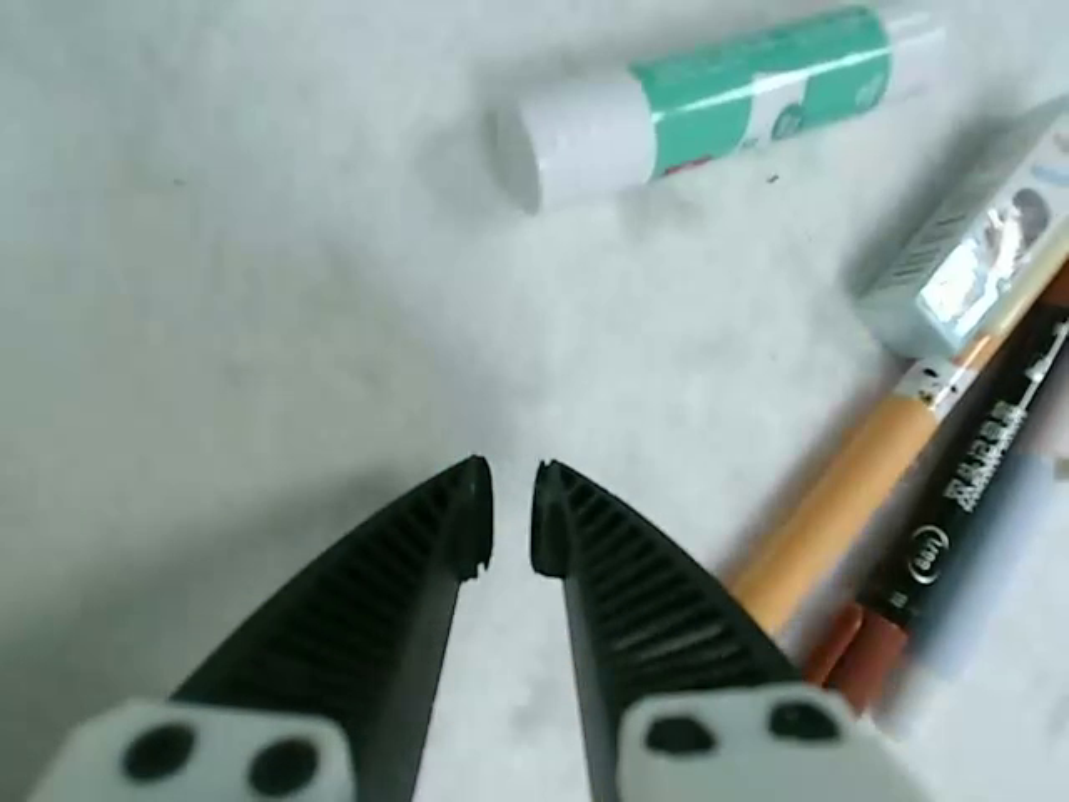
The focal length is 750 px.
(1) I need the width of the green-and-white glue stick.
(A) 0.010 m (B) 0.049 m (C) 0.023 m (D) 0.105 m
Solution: (C)
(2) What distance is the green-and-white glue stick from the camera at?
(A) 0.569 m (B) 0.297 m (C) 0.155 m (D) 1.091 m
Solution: (C)
